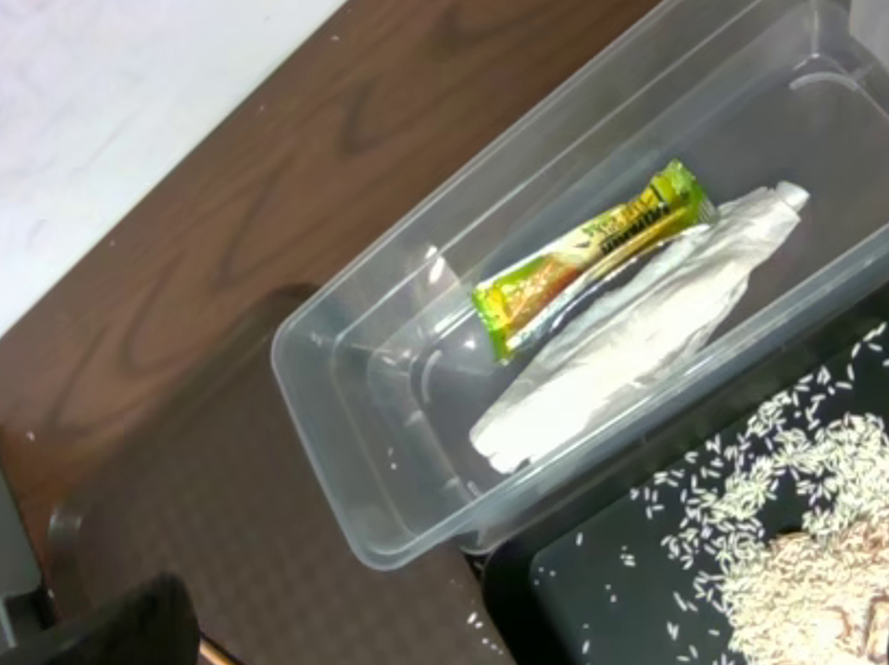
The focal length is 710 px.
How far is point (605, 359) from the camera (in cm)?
35.4
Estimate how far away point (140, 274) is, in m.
0.52
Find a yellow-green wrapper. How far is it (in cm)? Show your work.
Position in the image: (640, 222)
Edge pixels: (487, 326), (695, 177)
Apparent size = √((695 − 487)² + (326 − 177)²) = 256 px
Physical size ≈ 13.2 cm
Depth = focal length × physical size / apparent size = 710 × 13.2 / 256 = 36.6 cm
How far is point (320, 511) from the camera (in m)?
0.44
